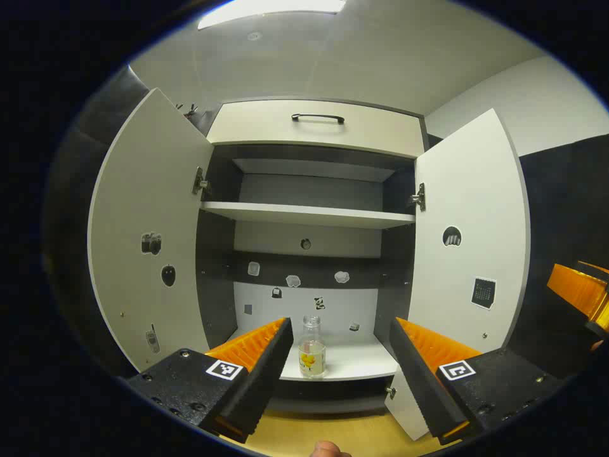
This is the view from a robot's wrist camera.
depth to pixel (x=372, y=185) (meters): 0.62
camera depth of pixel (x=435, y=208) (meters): 0.29
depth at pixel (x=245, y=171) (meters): 0.62
